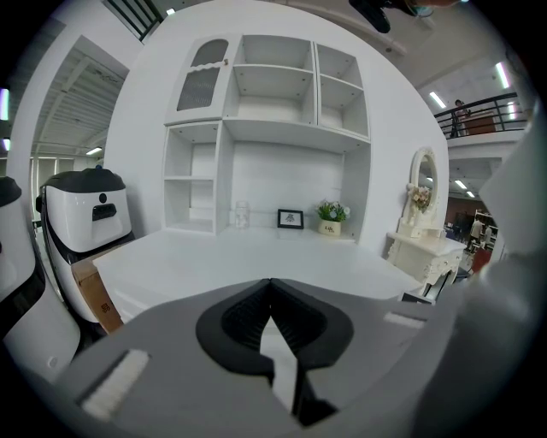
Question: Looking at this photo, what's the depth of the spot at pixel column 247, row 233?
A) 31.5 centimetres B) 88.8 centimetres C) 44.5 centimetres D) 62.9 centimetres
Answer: D

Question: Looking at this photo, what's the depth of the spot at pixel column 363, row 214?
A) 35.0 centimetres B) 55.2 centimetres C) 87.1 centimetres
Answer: B

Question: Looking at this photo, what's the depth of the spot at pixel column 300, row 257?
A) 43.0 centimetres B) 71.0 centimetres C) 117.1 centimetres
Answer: A

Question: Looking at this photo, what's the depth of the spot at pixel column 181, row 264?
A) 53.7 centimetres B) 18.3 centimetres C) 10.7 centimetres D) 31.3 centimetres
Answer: D

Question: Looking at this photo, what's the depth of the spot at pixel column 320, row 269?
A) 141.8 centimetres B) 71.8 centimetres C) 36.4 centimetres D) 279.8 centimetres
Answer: C

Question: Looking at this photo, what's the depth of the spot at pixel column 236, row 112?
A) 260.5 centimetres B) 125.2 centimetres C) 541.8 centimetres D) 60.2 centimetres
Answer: D

